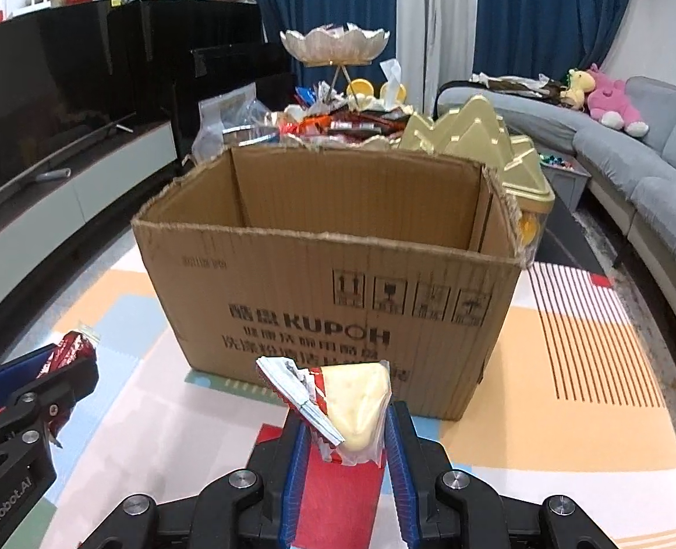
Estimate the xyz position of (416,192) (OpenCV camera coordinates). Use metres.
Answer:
(0.066, -0.071, 0.296)

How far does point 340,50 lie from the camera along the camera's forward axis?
522 mm

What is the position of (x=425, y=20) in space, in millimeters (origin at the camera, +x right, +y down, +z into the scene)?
(581, -1802, 1997)

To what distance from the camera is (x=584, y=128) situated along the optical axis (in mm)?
1413

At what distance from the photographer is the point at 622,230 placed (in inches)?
41.42

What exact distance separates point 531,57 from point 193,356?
9.185ft

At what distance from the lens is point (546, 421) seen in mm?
238

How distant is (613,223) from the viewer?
1366mm

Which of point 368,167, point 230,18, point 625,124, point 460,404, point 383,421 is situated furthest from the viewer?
point 230,18

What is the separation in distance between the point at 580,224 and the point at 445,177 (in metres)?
1.497

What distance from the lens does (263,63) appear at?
2.041 m

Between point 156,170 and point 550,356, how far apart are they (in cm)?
172.9

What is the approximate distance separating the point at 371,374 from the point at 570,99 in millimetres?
2504

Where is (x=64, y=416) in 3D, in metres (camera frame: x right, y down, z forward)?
(-0.127, 0.060, 0.119)

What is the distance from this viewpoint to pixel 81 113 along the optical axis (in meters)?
1.253

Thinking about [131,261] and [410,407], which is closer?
[410,407]

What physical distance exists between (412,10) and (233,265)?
262.9 cm

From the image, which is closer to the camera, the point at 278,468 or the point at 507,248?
the point at 278,468

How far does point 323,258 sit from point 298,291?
30mm

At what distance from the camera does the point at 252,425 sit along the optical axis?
0.825ft

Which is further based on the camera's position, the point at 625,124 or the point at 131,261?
the point at 625,124

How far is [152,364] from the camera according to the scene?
30.1cm

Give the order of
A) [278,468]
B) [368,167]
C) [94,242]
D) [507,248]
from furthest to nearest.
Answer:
[94,242], [368,167], [507,248], [278,468]
